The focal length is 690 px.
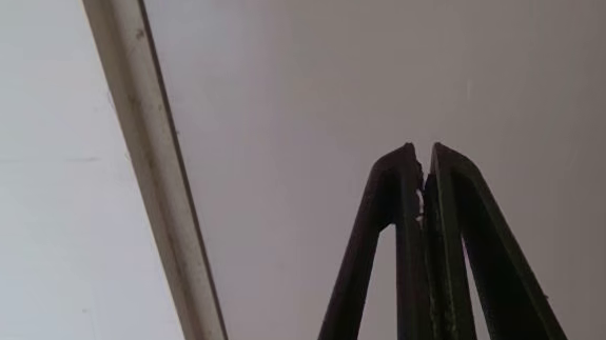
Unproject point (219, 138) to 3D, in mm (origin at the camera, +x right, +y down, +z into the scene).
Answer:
(-73, -28, 627)

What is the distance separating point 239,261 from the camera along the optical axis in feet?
2.351

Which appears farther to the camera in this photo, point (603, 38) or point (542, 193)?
point (542, 193)

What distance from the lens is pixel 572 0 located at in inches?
20.43

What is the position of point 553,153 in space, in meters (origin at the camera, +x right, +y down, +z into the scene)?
(0.227, -0.015, 0.601)

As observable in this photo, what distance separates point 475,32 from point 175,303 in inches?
15.94

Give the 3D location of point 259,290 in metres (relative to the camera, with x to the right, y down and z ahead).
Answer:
(-0.044, 0.130, 0.740)

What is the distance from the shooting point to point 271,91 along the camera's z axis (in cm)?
59.4

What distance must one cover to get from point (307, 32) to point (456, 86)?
0.133m

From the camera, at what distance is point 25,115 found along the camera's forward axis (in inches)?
23.29

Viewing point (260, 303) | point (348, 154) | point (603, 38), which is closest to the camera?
point (603, 38)

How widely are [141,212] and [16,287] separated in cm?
18.2

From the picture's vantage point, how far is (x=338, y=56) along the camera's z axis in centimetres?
56.7

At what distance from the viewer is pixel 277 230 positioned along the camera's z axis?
68.6 cm

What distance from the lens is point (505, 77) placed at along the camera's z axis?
1.847ft

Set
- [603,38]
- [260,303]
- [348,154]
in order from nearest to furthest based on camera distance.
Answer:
1. [603,38]
2. [348,154]
3. [260,303]

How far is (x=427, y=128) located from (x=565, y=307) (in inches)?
11.00

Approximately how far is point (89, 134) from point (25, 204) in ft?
0.366

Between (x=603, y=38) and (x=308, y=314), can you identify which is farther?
(x=308, y=314)

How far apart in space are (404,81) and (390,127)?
0.048 meters

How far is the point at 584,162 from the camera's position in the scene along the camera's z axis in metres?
0.603

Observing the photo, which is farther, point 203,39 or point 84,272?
point 84,272

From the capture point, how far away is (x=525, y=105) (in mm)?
577
